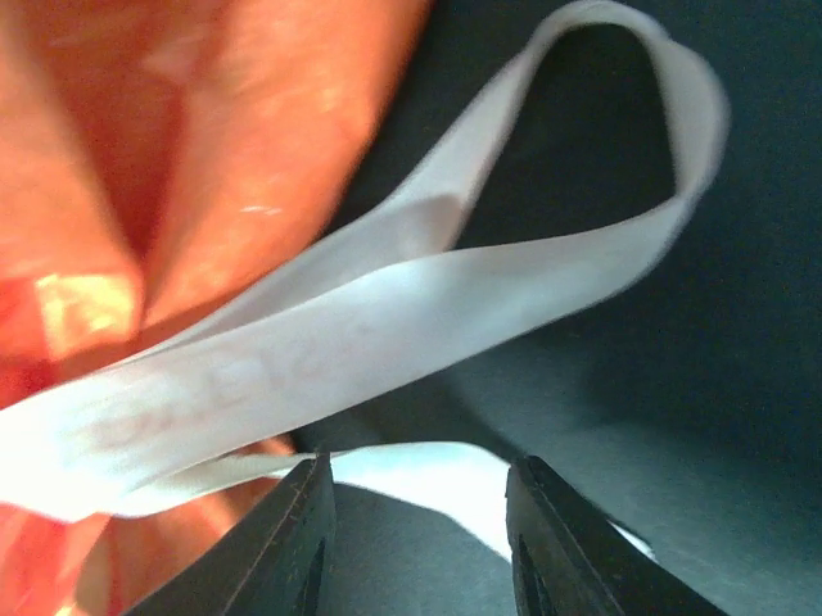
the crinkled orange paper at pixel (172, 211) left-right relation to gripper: Left.
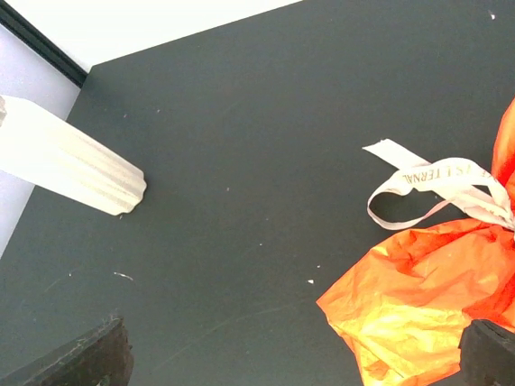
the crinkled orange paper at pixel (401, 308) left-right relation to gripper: Right.
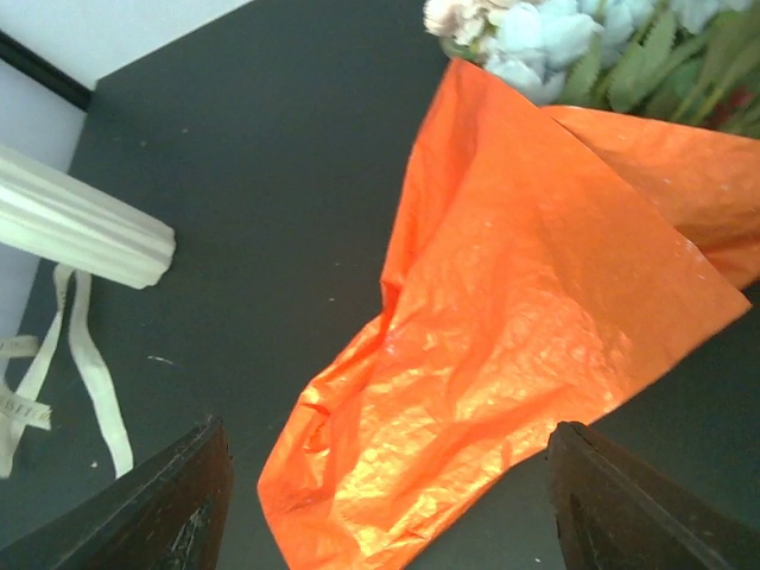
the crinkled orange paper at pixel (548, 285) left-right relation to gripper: Right.
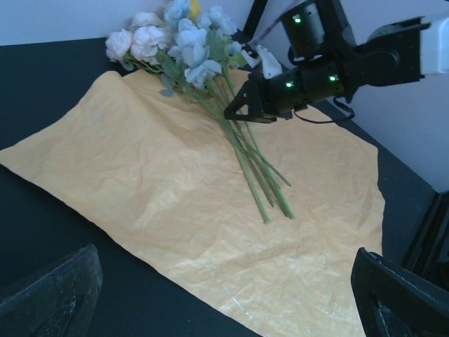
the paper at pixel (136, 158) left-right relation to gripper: Left.
